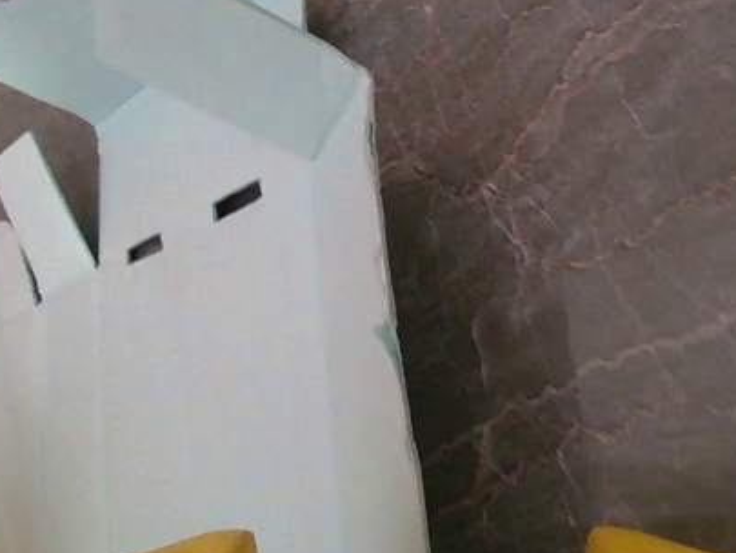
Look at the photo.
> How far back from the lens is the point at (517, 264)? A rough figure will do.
0.12 metres
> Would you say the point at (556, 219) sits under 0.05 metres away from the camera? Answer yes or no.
no
